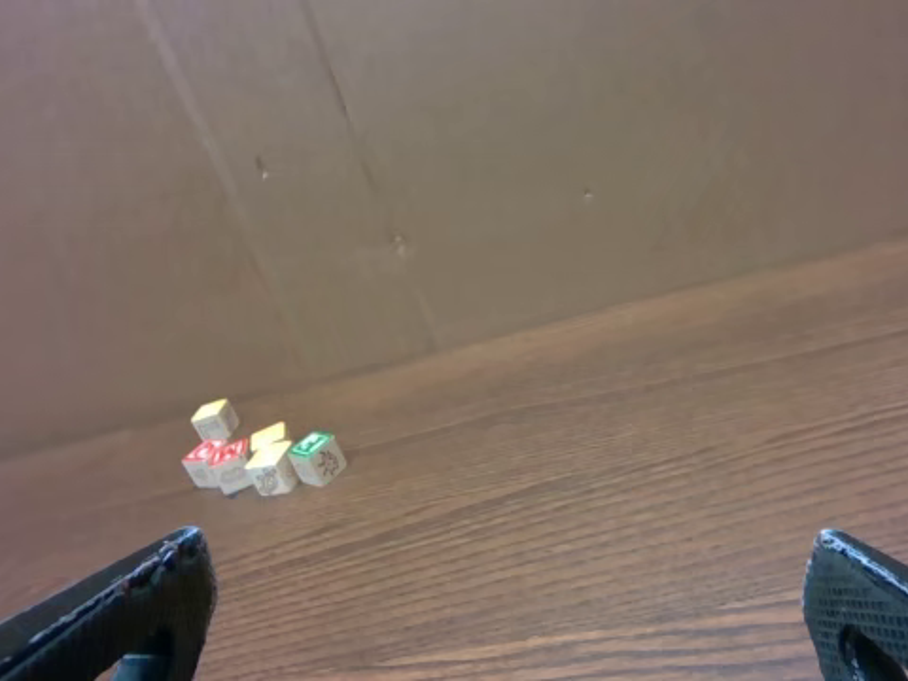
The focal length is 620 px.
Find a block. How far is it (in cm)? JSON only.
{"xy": [314, 454], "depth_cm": 47.9}
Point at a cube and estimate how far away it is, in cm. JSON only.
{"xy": [214, 422], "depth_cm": 60.7}
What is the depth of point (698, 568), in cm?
31.2
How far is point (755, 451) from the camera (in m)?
0.379
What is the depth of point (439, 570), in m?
0.368
